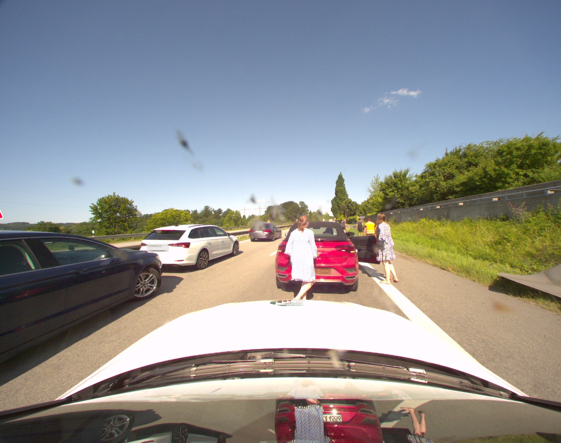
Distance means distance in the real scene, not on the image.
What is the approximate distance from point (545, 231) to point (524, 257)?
4.88 feet

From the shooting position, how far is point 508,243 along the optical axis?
7700 mm

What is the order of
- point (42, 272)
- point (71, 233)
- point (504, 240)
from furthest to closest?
point (504, 240) → point (71, 233) → point (42, 272)

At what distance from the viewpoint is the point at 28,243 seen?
2.46 meters

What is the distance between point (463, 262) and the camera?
6.24m

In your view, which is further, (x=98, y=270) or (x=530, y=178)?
(x=530, y=178)

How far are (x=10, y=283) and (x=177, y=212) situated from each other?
4583 cm

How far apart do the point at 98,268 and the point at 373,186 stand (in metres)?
41.3

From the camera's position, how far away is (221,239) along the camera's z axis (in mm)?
8130

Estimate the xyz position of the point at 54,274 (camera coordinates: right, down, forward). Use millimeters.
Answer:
(-2806, 654, 2557)

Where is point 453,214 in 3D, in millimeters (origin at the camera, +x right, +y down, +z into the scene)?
(11311, -358, 14003)

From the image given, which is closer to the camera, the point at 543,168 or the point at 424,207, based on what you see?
the point at 543,168

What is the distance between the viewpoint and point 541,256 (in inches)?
256

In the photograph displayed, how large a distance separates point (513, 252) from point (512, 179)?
6.70 metres

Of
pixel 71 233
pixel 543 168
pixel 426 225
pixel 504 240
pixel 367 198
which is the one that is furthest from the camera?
pixel 367 198

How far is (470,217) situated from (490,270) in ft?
26.6

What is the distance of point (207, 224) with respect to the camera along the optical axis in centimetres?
771

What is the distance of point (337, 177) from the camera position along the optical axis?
6101cm

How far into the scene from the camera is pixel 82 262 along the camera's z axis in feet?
9.65

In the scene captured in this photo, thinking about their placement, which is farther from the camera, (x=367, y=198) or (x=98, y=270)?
(x=367, y=198)

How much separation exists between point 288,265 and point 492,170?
569 inches

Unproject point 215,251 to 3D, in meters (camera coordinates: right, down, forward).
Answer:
(-2.52, 1.12, 7.72)

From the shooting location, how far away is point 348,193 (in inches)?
2384
